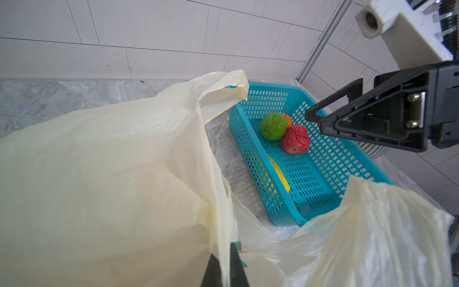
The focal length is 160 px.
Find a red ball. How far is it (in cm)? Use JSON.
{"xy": [295, 140], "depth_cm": 45.6}
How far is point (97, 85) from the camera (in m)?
0.451
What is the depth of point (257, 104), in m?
0.523
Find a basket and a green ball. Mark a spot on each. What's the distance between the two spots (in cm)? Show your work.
Basket: pixel (316, 171), depth ≈ 47.2 cm
Green ball: pixel (275, 123), depth ≈ 47.7 cm
Difference across the image ≈ 18.1 cm
Depth difference = 47.7 − 47.2 = 0.5 cm
Straight-line distance = √(difference across the image² + depth difference²) = √(18.1² + 0.5²) = 18.1 cm
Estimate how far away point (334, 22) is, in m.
0.681
